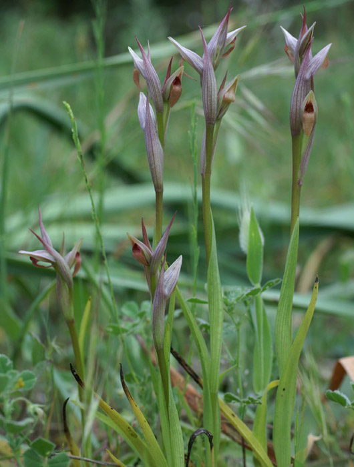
**Report the point-to-point distance between the orchid flower @ 304,87 and the tall grass stalk @ 97,230.**
4.0 in

**Depth of the long green leaf @ 214,337 from the viewer?**
10.9 in

**For this image, determine the depth of the orchid flower @ 304,87.**
10.4 in

**Work out how far pixel 308,389 is from the camera's viewpoint.**
12.9 in

**Between pixel 156,127 and the long green leaf @ 214,337, what's the distance?**
3.2 in

**please estimate depth for the tall grass stalk @ 97,230**
12.1 in

**what depth is pixel 151,124 at**
10.2 in

